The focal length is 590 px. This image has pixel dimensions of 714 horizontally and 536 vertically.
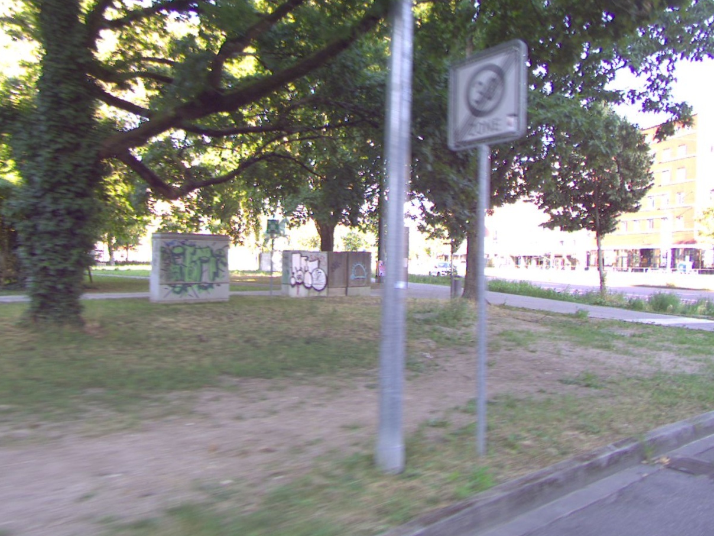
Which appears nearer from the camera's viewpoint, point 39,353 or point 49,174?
point 39,353

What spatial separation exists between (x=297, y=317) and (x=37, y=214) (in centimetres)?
511

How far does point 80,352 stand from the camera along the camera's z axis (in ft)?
22.9

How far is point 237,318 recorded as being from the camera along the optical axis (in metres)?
10.8

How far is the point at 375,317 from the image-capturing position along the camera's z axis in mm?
11888

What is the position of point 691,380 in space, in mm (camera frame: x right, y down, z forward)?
(4029, 1314, 7636)

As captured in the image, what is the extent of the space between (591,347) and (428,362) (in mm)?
3526

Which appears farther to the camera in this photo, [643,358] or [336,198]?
[336,198]

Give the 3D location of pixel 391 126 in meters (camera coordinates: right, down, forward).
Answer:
(0.23, -0.94, 4.10)

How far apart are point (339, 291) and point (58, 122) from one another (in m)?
11.6

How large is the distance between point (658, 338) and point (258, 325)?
7603 mm

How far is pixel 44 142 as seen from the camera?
8015 mm

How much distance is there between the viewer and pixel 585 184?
23.0 m

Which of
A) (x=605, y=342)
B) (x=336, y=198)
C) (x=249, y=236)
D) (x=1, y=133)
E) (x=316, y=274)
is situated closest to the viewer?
(x=1, y=133)

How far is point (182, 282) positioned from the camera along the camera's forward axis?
14.0m

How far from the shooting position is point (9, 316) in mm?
8137

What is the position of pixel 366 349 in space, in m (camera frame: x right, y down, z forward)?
(0.11, 1.15, 8.71)

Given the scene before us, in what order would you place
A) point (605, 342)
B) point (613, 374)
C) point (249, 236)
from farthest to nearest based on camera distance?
point (249, 236)
point (605, 342)
point (613, 374)

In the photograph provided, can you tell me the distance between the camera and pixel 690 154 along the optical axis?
81.7 metres

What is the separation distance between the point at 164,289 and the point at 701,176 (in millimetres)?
83004

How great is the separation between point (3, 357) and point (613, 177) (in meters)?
20.9

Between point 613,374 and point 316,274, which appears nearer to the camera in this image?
point 613,374

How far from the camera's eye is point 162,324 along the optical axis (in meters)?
9.30
